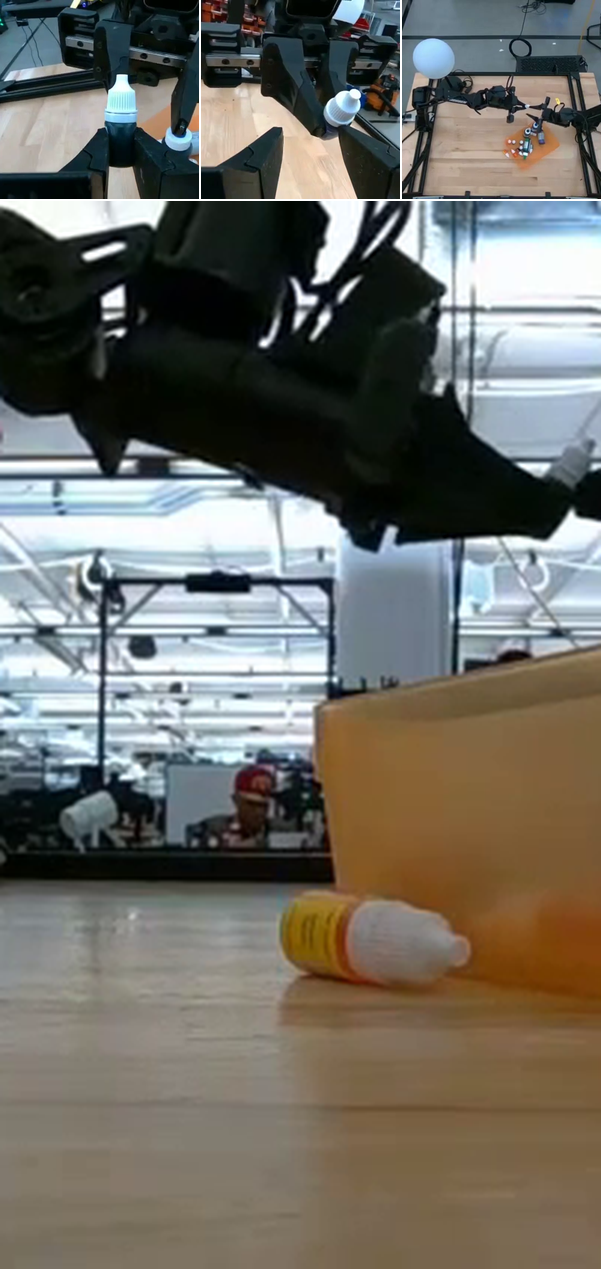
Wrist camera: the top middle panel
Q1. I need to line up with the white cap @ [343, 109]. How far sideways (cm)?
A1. right: 1.5 centimetres

